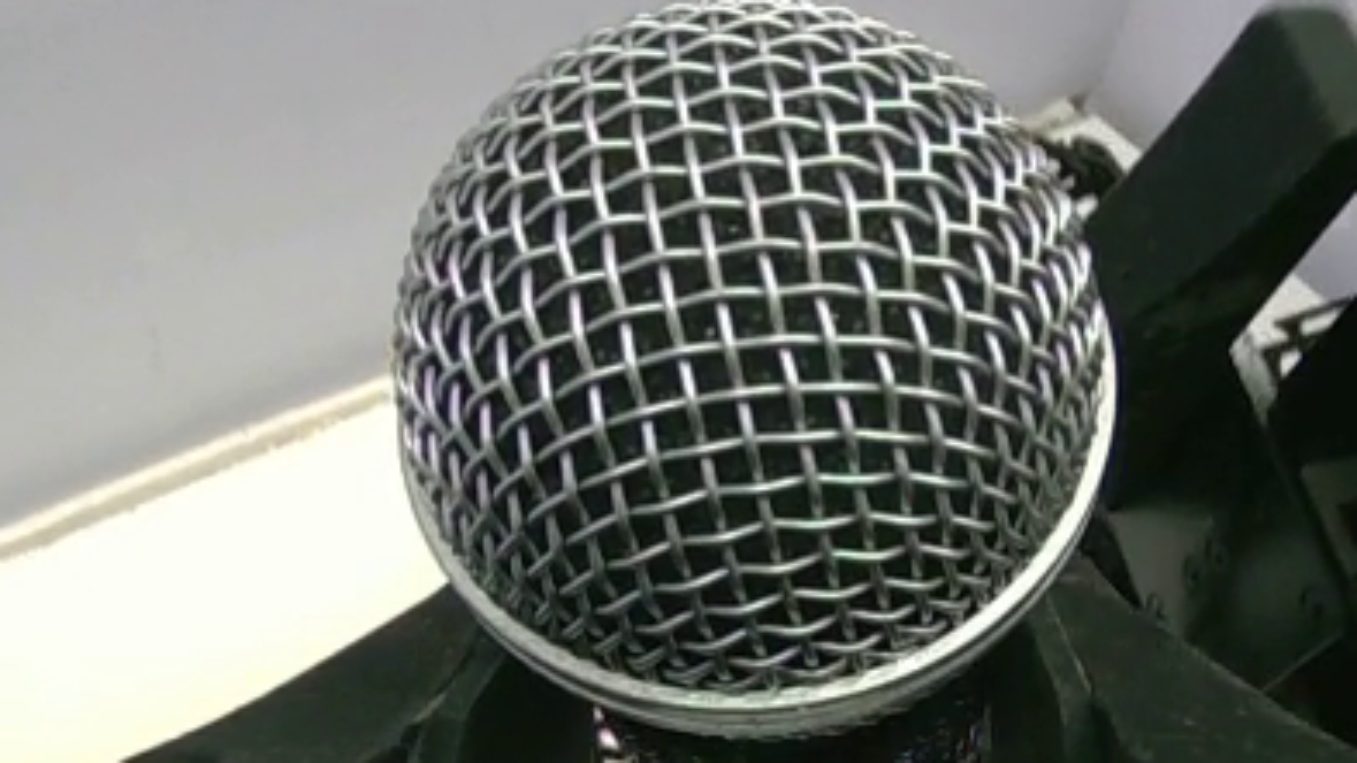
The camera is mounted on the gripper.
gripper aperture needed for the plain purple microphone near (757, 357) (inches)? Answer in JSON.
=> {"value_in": 1.9}
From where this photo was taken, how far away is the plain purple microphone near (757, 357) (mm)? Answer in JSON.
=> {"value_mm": 82}
